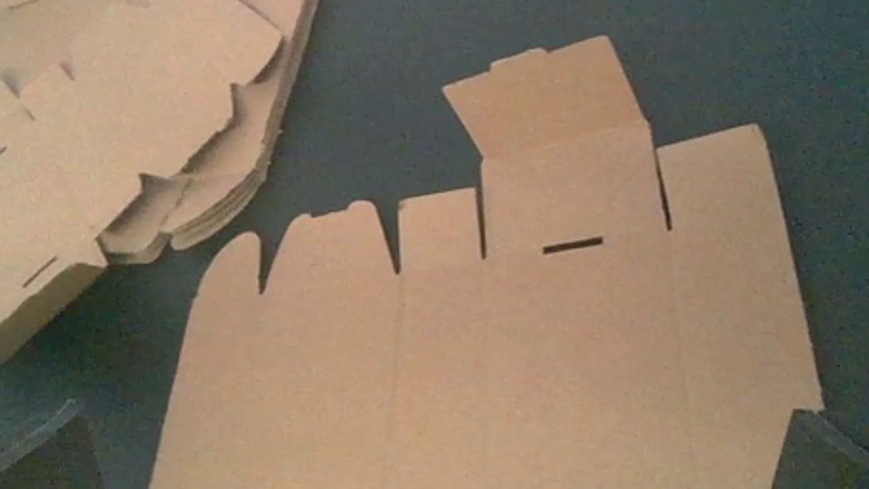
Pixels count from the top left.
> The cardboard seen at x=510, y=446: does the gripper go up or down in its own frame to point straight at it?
Down.
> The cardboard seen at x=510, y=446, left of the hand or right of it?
Right.
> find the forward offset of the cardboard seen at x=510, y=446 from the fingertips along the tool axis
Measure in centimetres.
17.4 cm.
